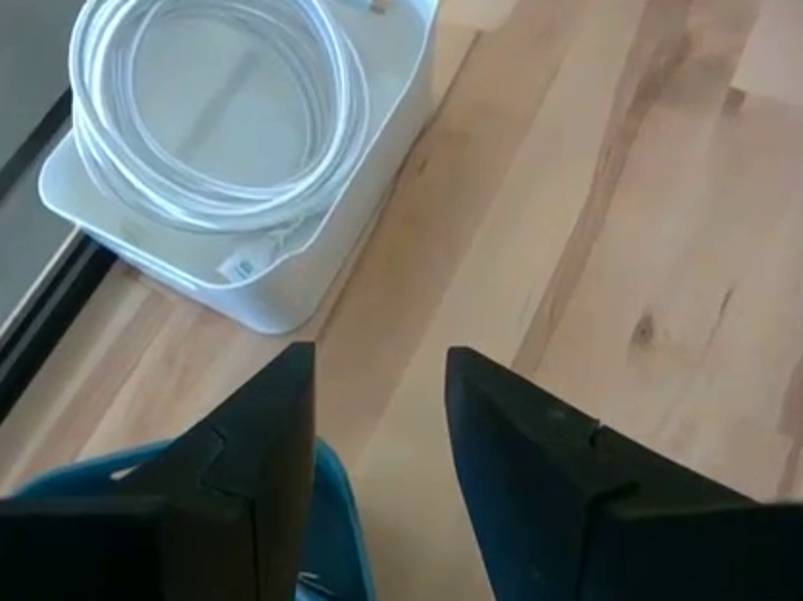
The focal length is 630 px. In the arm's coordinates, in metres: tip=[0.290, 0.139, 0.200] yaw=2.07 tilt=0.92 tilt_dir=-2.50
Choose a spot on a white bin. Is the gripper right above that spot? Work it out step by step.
White bin: pixel (389, 54)
Spot straight below the gripper: (437, 543)
Gap right in the picture ~ 0.001 m
Gap up in the picture ~ 0.232 m
Picture right, in the arm's axes = (cos(yaw), sin(yaw)) = (cos(2.07), sin(2.07)) = (-0.479, 0.878)
Picture up, in the arm's axes = (-sin(yaw), cos(yaw)) = (-0.878, -0.479)
Move = gap right * picture right + gap up * picture up = 0.001 * (-0.479, 0.878) + 0.232 * (-0.878, -0.479) = (-0.204, -0.110) m
Goal = tip + move = (0.290, 0.139) + (-0.204, -0.110) = (0.086, 0.029) m
Distance to move = sqrt((-0.204)**2 + (-0.110)**2) = 0.232 m
Lined up (within 0.02 m)? 0.232 >= 0.02, so no
